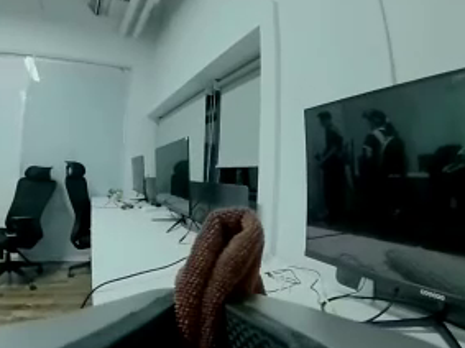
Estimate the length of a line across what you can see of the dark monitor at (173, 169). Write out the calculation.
True span ≈ 28.1 cm
Edge pixels: (173, 143), (173, 196)
Span in pixels = 196 - 143 = 53 px
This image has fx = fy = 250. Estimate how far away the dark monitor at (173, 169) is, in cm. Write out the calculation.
Depth = focal length * true span / span in pixels = 250 * 28.1 / 53 = 132.5 cm
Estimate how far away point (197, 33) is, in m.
1.796
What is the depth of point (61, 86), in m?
2.535
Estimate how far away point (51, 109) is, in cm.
249.7
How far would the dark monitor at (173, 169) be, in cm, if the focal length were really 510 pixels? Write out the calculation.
Depth = focal length * true span / span in pixels = 510 * 28.1 / 53 = 270.4 cm
